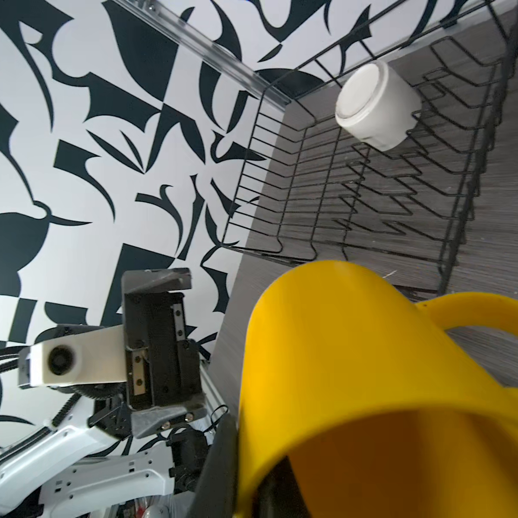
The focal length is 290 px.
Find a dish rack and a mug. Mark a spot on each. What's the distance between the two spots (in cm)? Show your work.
Dish rack: pixel (330, 198), depth ~ 53.4 cm
Mug: pixel (378, 101), depth ~ 35.5 cm
Offset in the image plane ~ 7.6 cm
Depth offset = 53.4 - 35.5 = 17.9 cm
Total distance = sqrt(offset in the image plane**2 + depth offset**2) = sqrt(7.6**2 + 17.9**2) = 19.4 cm
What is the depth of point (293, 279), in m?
0.119
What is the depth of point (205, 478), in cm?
6.4
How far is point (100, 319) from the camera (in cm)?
68.7
